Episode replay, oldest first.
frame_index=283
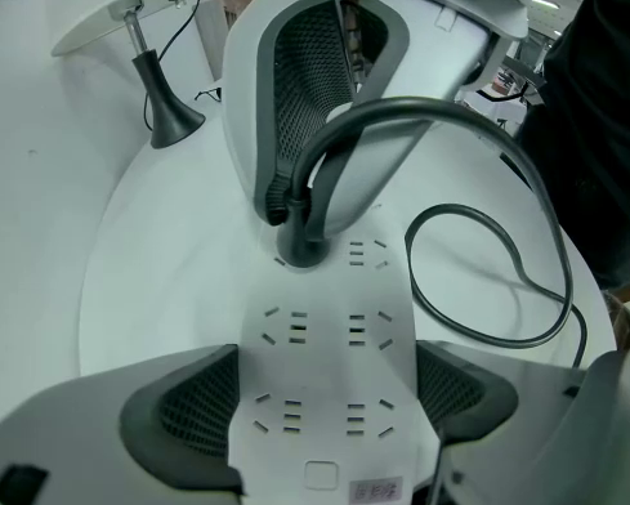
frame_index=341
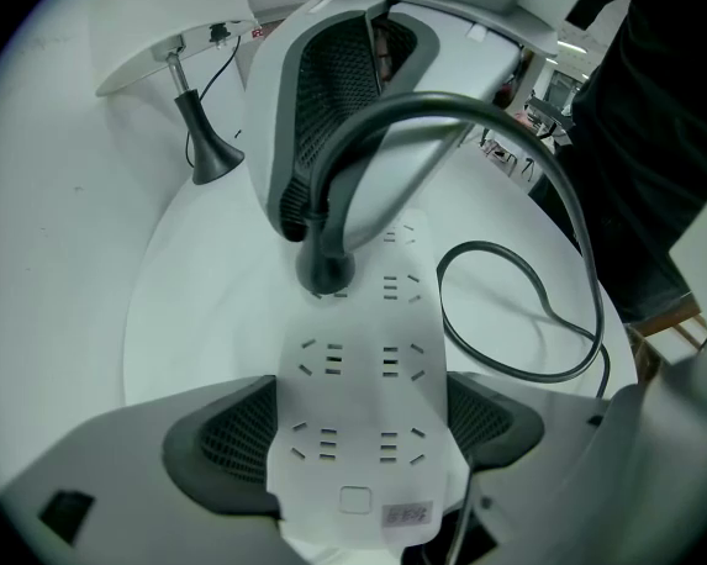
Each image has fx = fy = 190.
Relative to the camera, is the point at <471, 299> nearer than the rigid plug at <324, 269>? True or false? false
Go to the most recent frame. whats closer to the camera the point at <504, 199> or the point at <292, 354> the point at <292, 354>
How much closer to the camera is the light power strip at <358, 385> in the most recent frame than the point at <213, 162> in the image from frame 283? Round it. 12 centimetres
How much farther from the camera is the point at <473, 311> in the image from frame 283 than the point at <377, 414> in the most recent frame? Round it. 4 centimetres
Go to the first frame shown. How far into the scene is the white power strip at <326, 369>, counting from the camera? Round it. 9 centimetres
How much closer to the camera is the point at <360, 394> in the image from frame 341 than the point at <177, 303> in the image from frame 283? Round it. 5 centimetres
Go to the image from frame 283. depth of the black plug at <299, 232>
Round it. 10 centimetres
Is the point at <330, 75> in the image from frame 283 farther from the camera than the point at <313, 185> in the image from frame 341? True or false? true
